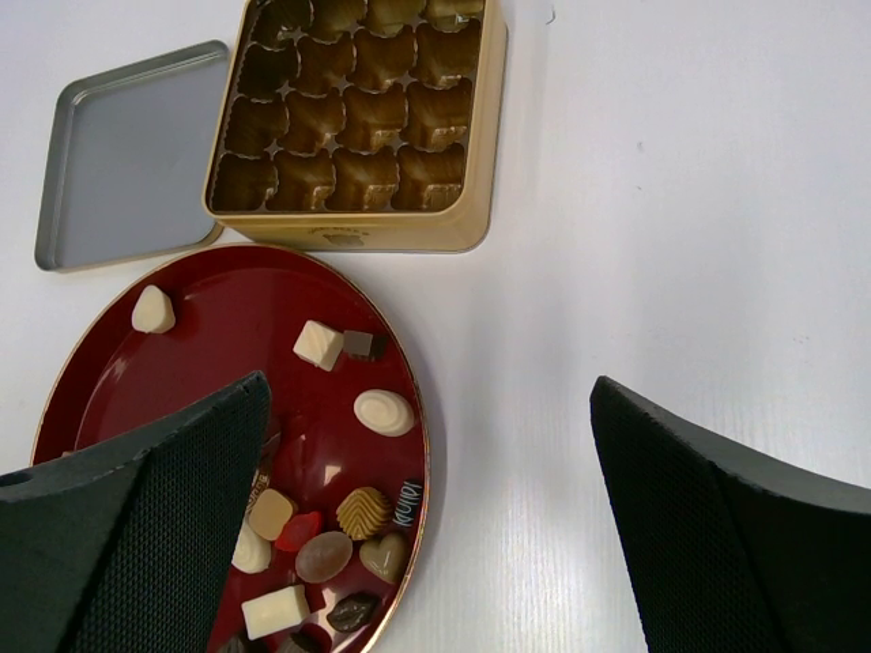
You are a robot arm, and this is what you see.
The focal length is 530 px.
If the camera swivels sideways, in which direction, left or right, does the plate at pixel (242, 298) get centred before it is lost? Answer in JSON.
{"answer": "left"}
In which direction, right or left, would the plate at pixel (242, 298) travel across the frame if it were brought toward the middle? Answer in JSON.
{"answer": "right"}
